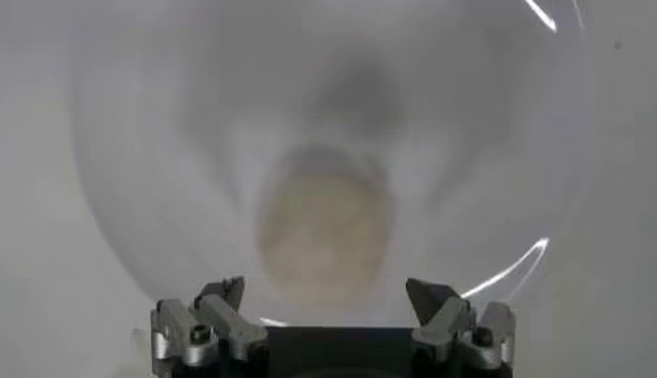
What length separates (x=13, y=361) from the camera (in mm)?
271

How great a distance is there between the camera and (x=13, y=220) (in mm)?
262

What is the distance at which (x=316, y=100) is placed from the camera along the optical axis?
271 mm

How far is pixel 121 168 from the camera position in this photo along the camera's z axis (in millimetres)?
253

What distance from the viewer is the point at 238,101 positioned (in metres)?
0.27

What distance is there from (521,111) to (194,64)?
21.1cm

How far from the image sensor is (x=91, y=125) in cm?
24.2

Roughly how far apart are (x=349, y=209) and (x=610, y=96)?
19.3 cm

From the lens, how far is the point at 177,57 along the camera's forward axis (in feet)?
0.83

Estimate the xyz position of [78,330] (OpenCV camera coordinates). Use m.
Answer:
(-0.167, 0.094, 0.274)

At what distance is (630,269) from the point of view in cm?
31.1

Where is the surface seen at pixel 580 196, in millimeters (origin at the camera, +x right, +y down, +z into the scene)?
(171, 5, 298)

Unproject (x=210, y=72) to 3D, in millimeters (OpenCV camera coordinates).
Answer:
(-74, -73, 260)

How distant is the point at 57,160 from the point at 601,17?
0.37 metres

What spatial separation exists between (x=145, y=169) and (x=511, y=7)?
250 mm

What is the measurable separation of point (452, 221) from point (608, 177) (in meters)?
0.11

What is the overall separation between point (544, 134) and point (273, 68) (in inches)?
7.11

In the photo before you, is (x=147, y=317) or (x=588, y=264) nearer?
(x=147, y=317)

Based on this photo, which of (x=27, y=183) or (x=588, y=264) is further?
(x=588, y=264)

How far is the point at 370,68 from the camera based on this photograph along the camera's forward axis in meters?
0.27
